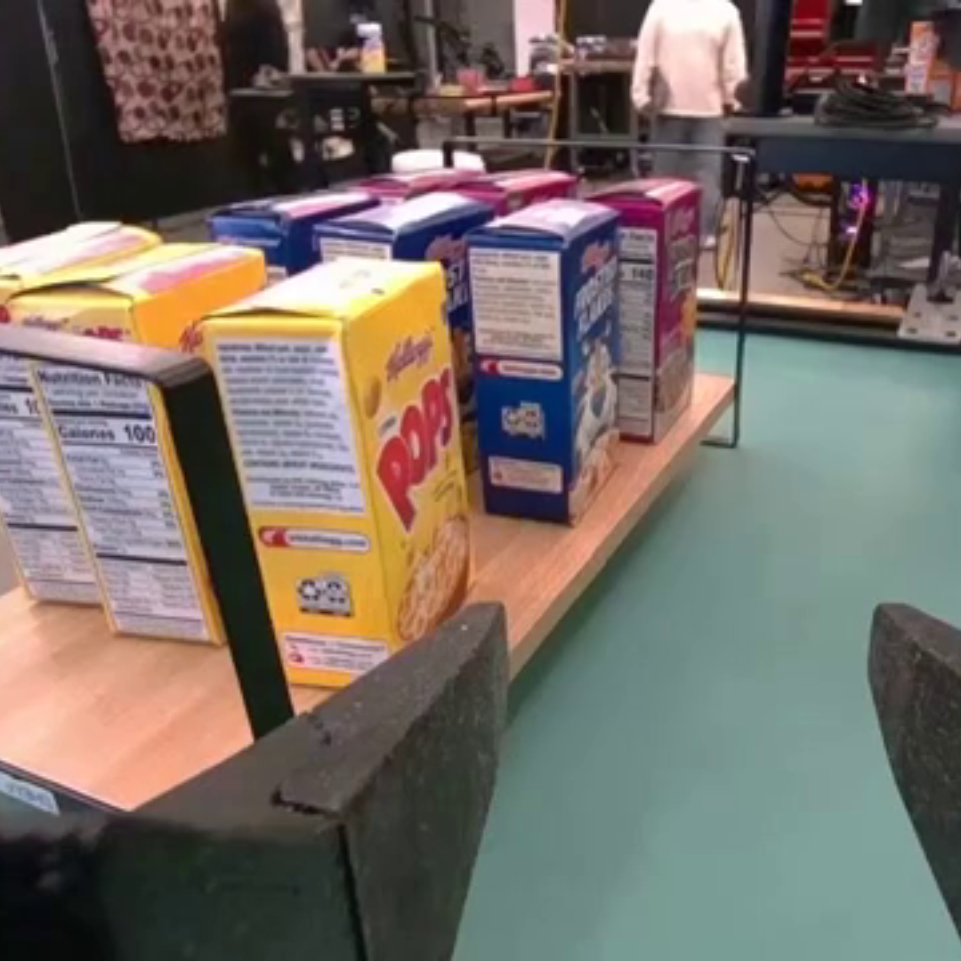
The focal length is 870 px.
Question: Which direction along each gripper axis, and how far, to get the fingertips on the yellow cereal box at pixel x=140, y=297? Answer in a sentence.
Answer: I'd say 0.147 m left, 0.023 m up and 0.154 m forward.

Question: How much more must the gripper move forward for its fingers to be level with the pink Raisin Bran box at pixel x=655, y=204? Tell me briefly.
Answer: 0.318 m forward.

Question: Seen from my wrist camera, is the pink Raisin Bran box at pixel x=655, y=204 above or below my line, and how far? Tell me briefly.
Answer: 0.043 m up.

